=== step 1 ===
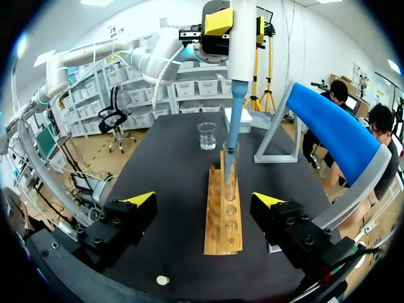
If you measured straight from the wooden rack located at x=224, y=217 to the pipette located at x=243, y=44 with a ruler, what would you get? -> Around 23.9 cm.
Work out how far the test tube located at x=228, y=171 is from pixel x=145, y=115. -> Around 211.9 cm.
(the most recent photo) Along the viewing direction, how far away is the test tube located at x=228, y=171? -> Around 18.7 cm.
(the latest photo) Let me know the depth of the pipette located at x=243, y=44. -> Around 8.7 cm.
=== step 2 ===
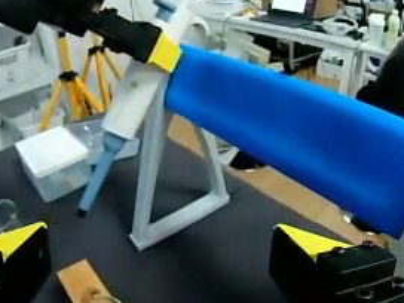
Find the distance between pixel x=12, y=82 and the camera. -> Around 154.8 cm.
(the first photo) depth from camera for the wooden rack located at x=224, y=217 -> Around 20.2 cm.
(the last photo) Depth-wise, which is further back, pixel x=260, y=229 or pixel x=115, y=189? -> Pixel x=115, y=189.
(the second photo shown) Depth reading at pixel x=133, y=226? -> Around 41.6 cm.
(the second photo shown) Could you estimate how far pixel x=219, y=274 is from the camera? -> Around 38.4 cm.
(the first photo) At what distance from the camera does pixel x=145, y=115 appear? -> Around 197.8 cm.
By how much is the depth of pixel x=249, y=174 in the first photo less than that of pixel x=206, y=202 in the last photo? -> 10.1 cm.
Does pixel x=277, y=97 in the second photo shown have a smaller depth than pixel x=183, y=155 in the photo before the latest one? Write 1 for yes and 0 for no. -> 1
